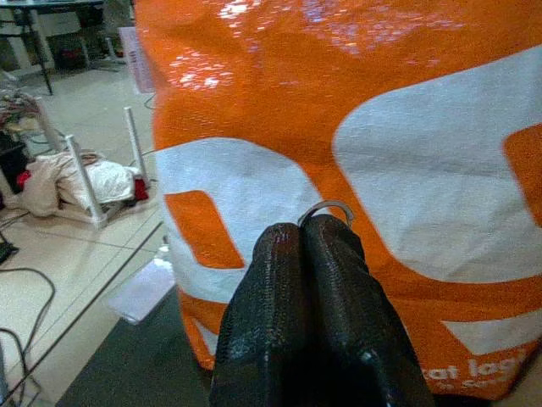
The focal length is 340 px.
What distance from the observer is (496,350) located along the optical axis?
21.6 cm

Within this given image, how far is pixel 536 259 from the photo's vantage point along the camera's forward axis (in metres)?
0.175

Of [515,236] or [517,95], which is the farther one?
[515,236]

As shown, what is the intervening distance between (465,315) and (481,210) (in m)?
0.075

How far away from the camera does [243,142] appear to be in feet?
0.613

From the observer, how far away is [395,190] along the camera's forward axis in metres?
0.168

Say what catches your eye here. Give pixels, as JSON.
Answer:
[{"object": "thin metal ring", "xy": [327, 209]}]

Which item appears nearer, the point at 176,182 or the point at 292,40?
the point at 292,40

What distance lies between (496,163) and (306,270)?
0.121 m

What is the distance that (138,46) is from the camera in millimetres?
249

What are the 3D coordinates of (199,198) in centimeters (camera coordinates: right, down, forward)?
(-4.6, -0.1, 21.9)

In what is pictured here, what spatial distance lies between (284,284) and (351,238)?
28 millimetres

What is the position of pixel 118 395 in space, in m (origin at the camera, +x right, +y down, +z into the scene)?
(-0.130, 0.166, 0.290)

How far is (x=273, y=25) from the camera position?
15.4 cm

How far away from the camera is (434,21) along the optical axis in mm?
130

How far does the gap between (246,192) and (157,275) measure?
248 mm

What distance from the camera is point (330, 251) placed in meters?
0.075

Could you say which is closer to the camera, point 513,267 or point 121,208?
point 513,267
